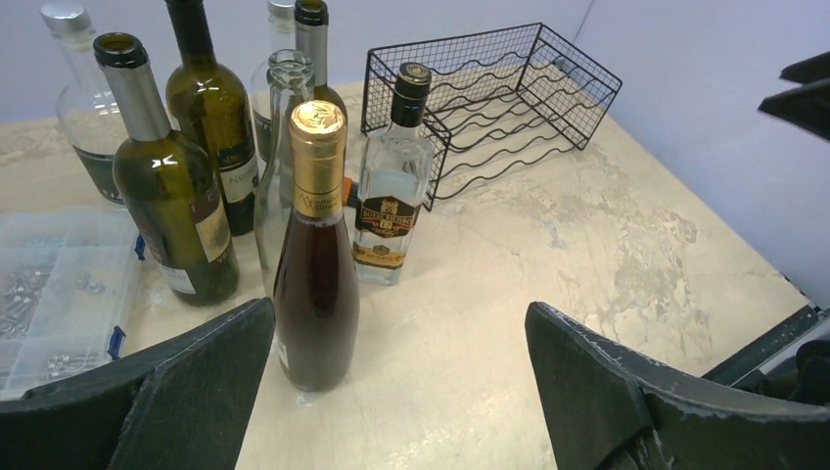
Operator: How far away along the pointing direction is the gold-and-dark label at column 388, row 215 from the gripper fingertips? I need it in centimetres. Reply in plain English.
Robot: Only counting the approach direction, the gold-and-dark label at column 388, row 215 is forward of the fingertip plane by 22.3 centimetres.
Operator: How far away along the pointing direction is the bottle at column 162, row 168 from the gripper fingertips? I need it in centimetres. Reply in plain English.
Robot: Only counting the approach direction, the bottle at column 162, row 168 is forward of the fingertip plane by 17.6 centimetres.
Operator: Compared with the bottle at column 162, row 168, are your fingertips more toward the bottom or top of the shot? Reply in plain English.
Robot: The fingertips are closer to the bottom edge than the bottle at column 162, row 168.
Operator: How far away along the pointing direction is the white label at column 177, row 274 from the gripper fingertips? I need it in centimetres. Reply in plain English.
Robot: Only counting the approach direction, the white label at column 177, row 274 is forward of the fingertip plane by 16.7 centimetres.
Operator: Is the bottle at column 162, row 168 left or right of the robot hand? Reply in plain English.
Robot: To line up with the bottle at column 162, row 168, the gripper must shift left.
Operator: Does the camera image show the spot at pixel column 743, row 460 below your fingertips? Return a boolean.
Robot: True.
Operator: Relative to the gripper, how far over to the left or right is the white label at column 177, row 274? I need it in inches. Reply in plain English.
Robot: The side offset from the fingertips to the white label at column 177, row 274 works out to 9.1 inches to the left.
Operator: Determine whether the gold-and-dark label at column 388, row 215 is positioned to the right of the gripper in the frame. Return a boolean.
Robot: false
